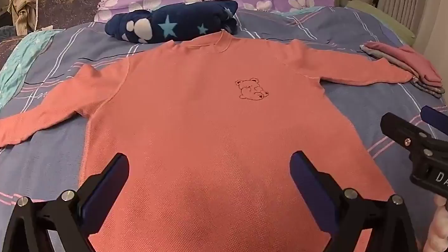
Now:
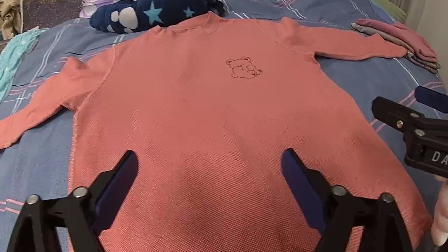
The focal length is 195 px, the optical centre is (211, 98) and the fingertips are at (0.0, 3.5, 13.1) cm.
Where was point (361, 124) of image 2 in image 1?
[359, 150]
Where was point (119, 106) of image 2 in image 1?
[130, 117]
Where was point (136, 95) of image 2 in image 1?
[148, 109]
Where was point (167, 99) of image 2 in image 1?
[176, 116]
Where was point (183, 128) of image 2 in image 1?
[190, 144]
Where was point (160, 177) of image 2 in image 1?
[165, 188]
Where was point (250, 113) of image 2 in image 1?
[254, 135]
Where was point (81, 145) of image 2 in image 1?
[93, 152]
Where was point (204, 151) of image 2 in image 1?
[208, 168]
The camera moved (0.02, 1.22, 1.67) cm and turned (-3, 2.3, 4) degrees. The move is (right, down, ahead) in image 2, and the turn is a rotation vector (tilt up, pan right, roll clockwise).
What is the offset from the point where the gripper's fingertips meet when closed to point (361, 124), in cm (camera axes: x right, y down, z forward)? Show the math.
Match in image 1: (359, 150)
Lens distortion: too large to triangulate
Depth by eye ≈ 20.0 cm
Right of the camera ≈ 20.0 cm
Down from the camera ≈ 3.5 cm
From the fingertips = (right, down, depth) - fingertips = (20.0, 3.5, 20.0) - (0.0, 3.5, 13.1) = (20.0, 0.0, 6.9) cm
Between the fingers? no
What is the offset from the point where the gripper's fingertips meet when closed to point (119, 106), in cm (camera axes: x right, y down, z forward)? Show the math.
Match in image 1: (130, 117)
Lens distortion: small
Corrected for the turn = (130, 117) rotated by (3, -2.3, -4) degrees = (122, 113)
Parallax in y = 113 - 106 = 7 px, too small to triangulate
Depth by eye ≈ 24.1 cm
Right of the camera ≈ -12.4 cm
Down from the camera ≈ 1.0 cm
From the fingertips = (right, down, depth) - fingertips = (-12.4, 1.0, 24.1) - (0.0, 3.5, 13.1) = (-12.4, -2.5, 11.0) cm
Between the fingers? no
